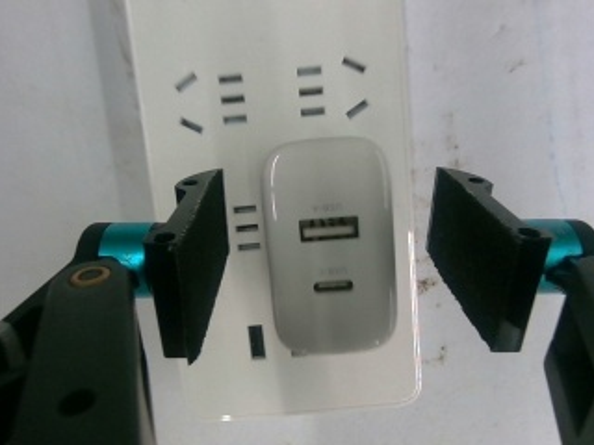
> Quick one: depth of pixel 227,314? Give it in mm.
140 mm
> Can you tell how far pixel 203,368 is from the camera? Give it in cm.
14.3 cm
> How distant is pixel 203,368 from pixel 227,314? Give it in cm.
2.2 cm
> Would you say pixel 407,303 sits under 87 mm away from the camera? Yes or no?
no
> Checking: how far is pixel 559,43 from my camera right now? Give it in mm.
153 mm
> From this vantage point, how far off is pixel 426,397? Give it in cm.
17.5 cm
